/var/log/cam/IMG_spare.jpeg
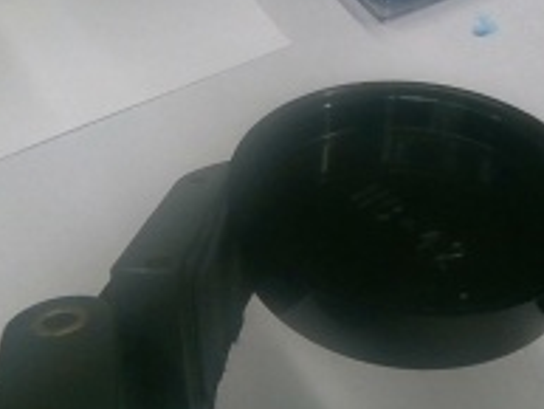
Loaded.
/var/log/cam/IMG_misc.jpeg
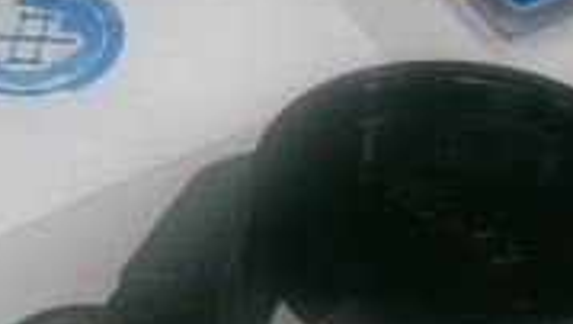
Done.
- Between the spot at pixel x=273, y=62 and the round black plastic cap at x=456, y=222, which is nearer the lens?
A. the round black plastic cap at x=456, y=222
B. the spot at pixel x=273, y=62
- A.
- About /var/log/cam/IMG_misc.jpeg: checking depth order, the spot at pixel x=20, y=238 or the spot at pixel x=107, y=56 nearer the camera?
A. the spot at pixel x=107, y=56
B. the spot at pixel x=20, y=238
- B.
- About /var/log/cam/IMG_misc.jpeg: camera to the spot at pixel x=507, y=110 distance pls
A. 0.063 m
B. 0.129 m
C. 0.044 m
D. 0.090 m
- D.
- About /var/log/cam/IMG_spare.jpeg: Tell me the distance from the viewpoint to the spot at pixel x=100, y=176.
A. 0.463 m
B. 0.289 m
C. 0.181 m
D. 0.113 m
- C.
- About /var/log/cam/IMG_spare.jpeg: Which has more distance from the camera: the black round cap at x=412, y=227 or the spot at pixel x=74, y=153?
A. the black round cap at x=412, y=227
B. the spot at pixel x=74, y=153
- B.
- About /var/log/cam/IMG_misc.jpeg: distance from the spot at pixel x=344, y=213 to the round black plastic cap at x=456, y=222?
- 0.014 m
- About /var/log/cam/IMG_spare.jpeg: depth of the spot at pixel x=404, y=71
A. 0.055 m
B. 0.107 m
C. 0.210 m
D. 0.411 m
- C.
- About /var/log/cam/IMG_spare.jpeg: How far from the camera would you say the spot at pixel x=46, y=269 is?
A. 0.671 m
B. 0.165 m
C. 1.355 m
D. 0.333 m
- B.
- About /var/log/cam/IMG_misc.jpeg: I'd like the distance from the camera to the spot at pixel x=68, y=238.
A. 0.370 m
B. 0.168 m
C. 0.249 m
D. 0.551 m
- B.
